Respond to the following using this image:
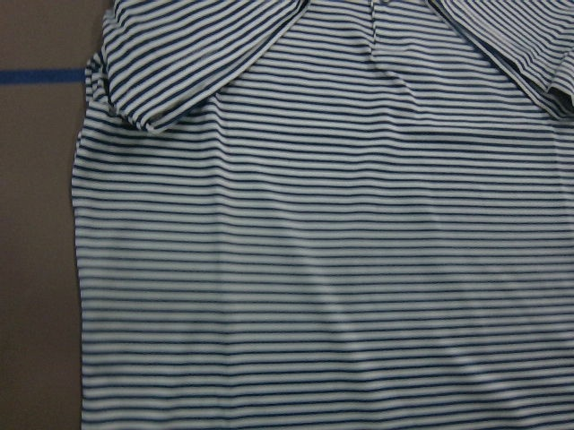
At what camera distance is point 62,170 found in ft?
0.828

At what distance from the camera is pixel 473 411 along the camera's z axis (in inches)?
10.96

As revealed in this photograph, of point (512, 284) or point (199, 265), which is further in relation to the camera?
point (512, 284)

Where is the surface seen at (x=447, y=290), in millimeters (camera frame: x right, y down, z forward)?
(111, 51, 290)

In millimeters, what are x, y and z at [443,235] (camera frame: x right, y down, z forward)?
(112, 13, 300)

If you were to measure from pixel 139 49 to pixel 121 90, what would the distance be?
3.1 cm

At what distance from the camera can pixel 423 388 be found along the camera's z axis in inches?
10.76

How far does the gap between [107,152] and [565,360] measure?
347 millimetres

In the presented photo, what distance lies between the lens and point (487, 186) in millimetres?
318

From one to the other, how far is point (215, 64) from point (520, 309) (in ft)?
0.906

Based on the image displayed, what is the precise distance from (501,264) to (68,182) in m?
0.298

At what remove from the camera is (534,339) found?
0.298m

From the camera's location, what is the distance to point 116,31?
27.0 cm

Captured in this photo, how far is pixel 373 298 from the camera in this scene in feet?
0.913

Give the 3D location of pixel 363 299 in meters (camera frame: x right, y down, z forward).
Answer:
(0.051, 0.055, 0.277)

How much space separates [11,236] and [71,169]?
0.166 ft

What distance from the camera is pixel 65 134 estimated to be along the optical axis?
25.7 cm

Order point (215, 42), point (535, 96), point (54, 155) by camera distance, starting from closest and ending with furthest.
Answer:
point (54, 155) → point (215, 42) → point (535, 96)

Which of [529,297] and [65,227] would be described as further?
[529,297]

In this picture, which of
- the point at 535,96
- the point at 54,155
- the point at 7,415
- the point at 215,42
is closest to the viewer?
the point at 7,415

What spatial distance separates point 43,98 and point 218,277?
15.5 cm

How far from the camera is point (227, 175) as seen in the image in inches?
10.76

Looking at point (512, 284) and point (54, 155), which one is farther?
point (512, 284)
